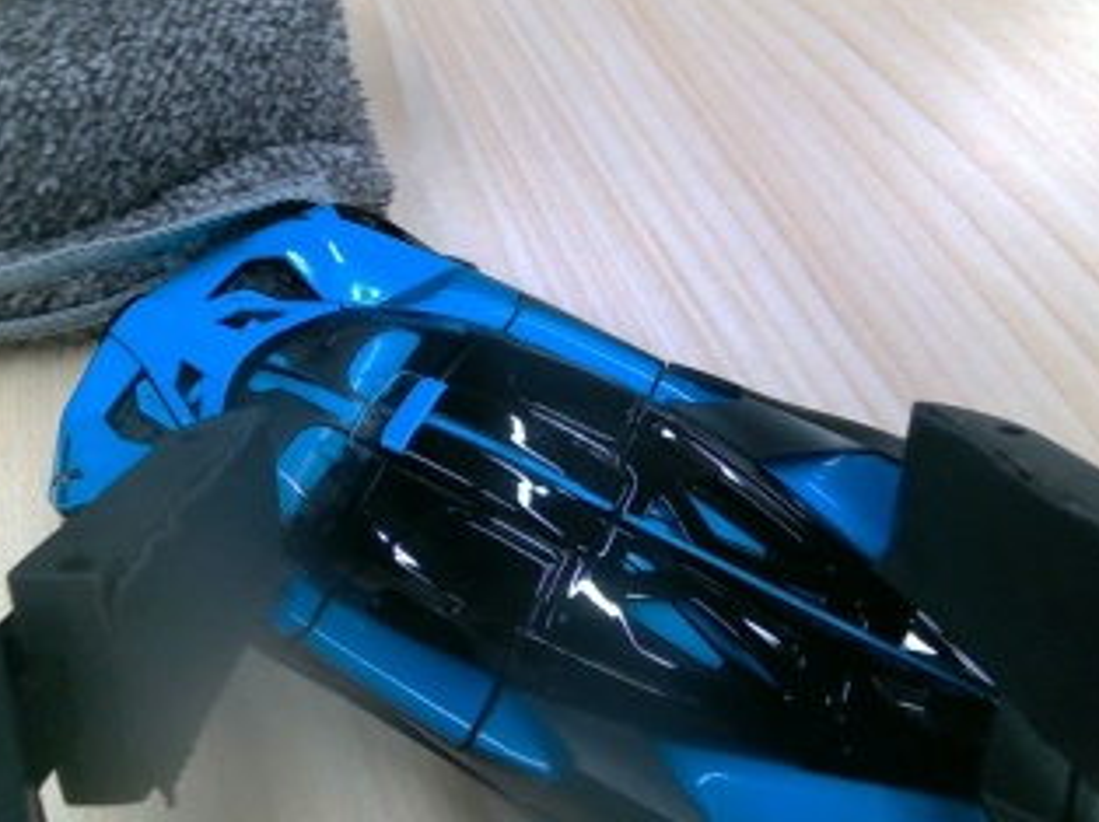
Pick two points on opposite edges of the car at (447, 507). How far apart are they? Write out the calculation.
Physical span ~ 12.9 cm
Endpoints: (96, 357), (984, 738)
Span in pixels = sqrt((984 - 96)**2 + (738 - 357)**2) = 966 px
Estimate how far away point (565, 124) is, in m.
0.173
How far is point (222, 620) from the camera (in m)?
0.074
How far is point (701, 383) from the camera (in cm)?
10.8
